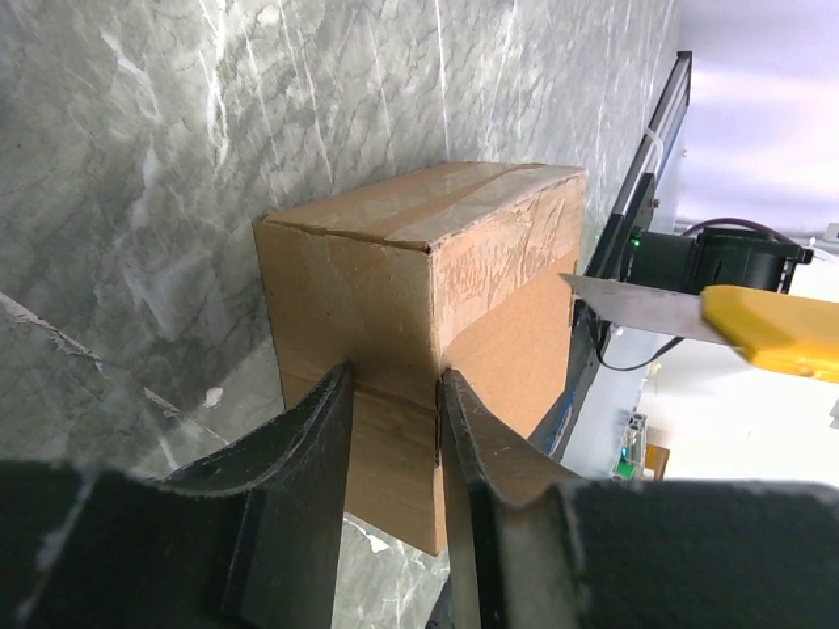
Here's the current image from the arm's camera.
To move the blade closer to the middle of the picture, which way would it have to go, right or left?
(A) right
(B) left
B
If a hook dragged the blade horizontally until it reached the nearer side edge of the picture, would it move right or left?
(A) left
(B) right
B
